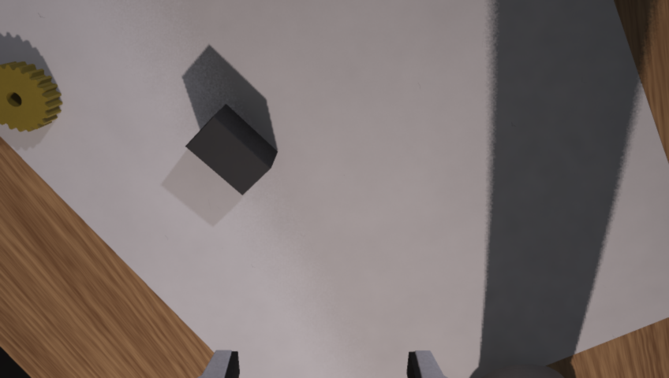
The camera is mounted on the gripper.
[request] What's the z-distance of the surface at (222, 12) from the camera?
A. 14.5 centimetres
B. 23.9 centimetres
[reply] B
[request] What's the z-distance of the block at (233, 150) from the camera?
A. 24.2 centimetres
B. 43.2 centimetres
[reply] A
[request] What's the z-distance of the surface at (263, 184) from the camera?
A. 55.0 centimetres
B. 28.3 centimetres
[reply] B
